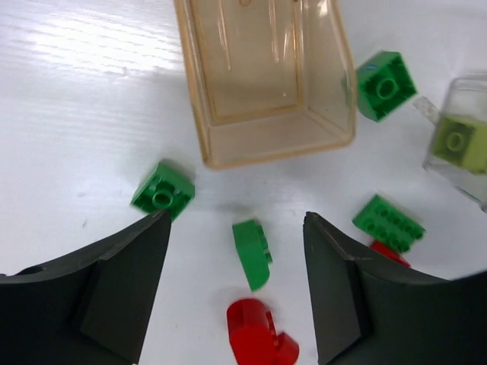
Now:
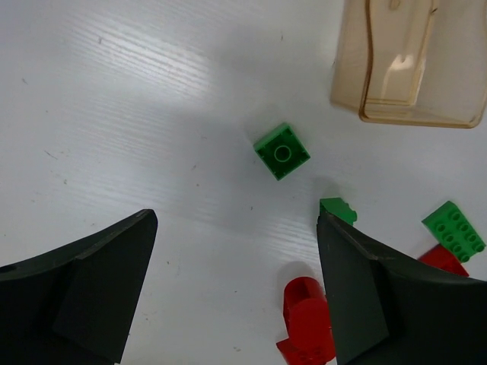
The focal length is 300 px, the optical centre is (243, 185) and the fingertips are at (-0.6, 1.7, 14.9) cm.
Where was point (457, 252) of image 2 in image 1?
[395, 245]
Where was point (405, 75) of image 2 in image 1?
[285, 82]
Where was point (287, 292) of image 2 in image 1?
[229, 316]
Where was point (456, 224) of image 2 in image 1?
[387, 219]
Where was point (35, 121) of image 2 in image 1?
out of view
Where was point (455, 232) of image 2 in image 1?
[388, 226]
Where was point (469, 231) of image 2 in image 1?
[402, 222]
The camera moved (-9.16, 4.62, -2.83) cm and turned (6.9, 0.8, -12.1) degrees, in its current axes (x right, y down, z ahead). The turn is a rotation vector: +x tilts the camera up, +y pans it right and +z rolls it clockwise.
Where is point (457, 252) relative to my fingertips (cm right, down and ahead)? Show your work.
Same point in image 1: (395, 245)
Lens distortion: small
Corrected for the turn = (395, 245) rotated by (-6.9, -0.8, 12.1) degrees = (375, 314)
Shift in x = 375 - 457 = -82 px
Pixels from centre = 375 - 243 = 132 px
Depth = (focal length · move right - pixels from centre · move ahead) / shift = (300 · (-9.16) - 132 · (-2.83)) / (-82) = (-2748 - (-373.56)) / (-82) = -2374.44 / (-82) = 29.0 cm
Right of the camera ≈ 21.0 cm
Down from the camera ≈ 6.6 cm
From the fingertips = (right, down, depth) - fingertips = (21.0, 6.6, 29.0) - (-0.6, 1.7, 14.9) = (21.6, 4.9, 14.1) cm
Between the fingers? no
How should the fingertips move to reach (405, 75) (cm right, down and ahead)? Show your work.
Same point in image 1: (285, 82)
Lens distortion: small
Corrected for the turn = (285, 82) rotated by (-6.9, -0.8, 12.1) degrees = (296, 131)
Shift in x = 296 - 405 = -109 px
Pixels from centre = 296 - 243 = 53 px
Depth = (focal length · move right - pixels from centre · move ahead) / shift = (300 · (-9.16) - 53 · (-2.83)) / (-109) = (-2748 - (-149.99)) / (-109) = -2598.01 / (-109) = 23.8 cm
Right of the camera ≈ 13.0 cm
Down from the camera ≈ -8.9 cm
From the fingertips = (right, down, depth) - fingertips = (13.0, -8.9, 23.8) - (-0.6, 1.7, 14.9) = (13.6, -10.6, 8.9) cm
Between the fingers? no
